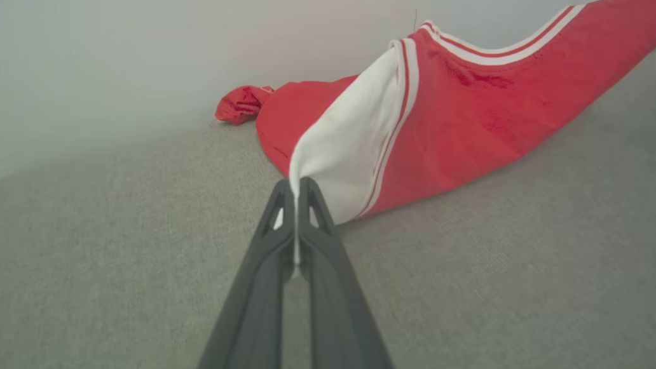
Looking at this photo, is the surface at (109, 257) or the surface at (263, 282) farther from where the picture was taken? Answer: I'd go with the surface at (109, 257).
depth of the surface at (652, 155)
Answer in inches. A rough figure will do. Answer: I'd estimate 12 inches.
What is the distance between the camera and the surface at (414, 281), in inches? A rough figure will do. Answer: Maybe 8 inches.
Give me the depth of the surface at (494, 214). Answer in inches. A rough figure will do. Answer: About 10 inches from the camera.
